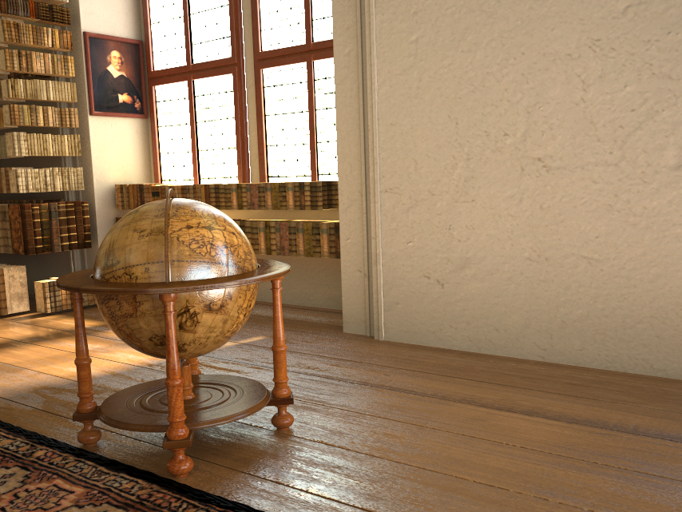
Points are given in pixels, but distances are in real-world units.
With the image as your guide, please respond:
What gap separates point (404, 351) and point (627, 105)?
257cm

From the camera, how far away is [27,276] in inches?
391

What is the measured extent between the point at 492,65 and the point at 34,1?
560cm

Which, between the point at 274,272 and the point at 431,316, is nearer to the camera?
the point at 274,272

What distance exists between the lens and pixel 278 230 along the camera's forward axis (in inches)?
294

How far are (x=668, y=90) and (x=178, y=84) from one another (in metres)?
6.16

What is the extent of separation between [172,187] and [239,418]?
201 inches

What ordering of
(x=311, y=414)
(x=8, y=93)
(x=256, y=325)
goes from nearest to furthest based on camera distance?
(x=311, y=414)
(x=256, y=325)
(x=8, y=93)

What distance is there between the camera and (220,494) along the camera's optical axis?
3342mm

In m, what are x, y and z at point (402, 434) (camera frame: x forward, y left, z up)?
(4.05, -0.35, -1.03)

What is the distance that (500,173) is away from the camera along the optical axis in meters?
5.53

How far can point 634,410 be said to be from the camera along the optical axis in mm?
4290

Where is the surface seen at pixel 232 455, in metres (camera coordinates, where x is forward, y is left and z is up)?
(3.82, 0.59, -1.08)

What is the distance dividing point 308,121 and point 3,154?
144 inches

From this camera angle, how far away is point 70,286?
11.7 feet

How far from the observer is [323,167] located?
7820mm

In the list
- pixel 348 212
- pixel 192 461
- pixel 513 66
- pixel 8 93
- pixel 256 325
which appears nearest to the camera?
pixel 192 461

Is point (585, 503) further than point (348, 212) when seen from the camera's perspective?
No

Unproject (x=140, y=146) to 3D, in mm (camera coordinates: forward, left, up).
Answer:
(9449, 2660, 1447)

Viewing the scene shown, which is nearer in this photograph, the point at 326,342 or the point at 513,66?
the point at 513,66

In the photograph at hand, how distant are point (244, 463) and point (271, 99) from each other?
5.33m

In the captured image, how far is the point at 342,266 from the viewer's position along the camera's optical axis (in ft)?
21.9

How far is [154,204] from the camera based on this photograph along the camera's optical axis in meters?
3.86
